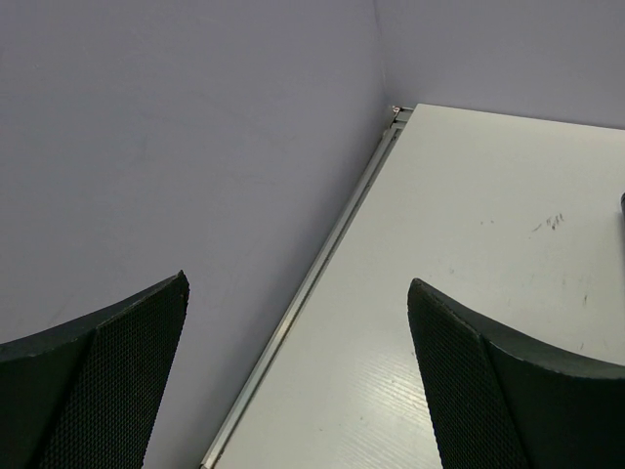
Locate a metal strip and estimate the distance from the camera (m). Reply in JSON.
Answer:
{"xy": [337, 234], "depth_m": 0.566}

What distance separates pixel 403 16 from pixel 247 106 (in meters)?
0.309

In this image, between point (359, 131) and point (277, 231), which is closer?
point (277, 231)

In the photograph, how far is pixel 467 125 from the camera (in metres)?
0.588

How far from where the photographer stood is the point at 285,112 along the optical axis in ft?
1.431

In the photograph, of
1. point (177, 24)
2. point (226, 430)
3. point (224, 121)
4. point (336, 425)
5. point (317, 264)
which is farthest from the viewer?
point (317, 264)

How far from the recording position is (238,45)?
13.80 inches

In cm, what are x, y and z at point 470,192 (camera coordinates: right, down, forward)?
(22.0, -6.1, 52.6)

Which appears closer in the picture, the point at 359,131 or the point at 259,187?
the point at 259,187

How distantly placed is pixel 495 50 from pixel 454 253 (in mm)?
283

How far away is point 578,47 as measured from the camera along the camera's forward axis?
0.460 m

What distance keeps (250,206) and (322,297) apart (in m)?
0.161

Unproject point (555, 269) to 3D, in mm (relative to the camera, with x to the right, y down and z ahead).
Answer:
(284, 38, 441)

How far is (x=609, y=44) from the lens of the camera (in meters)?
0.443

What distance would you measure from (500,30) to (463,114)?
13.5 centimetres

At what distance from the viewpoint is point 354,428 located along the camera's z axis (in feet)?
1.340

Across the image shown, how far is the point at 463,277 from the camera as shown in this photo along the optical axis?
0.464 metres

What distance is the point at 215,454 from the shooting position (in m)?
0.451
